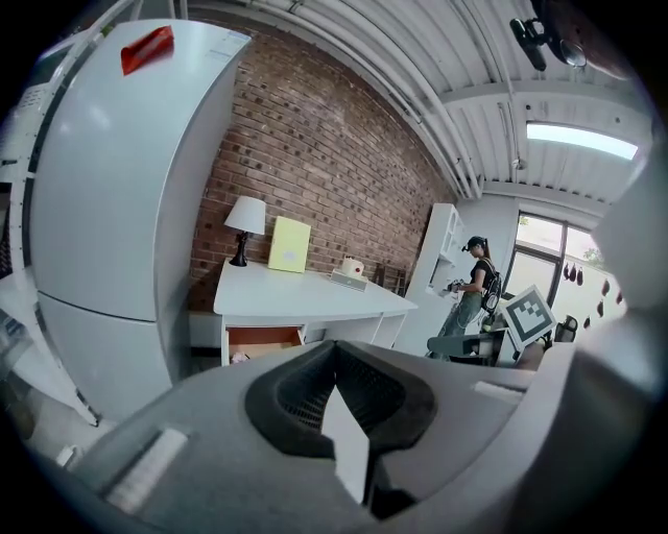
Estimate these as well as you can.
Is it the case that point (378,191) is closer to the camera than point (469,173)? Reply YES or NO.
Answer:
YES
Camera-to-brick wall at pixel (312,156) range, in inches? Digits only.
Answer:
37.5
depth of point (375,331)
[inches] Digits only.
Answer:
36.9
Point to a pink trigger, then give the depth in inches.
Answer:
Pink trigger not visible
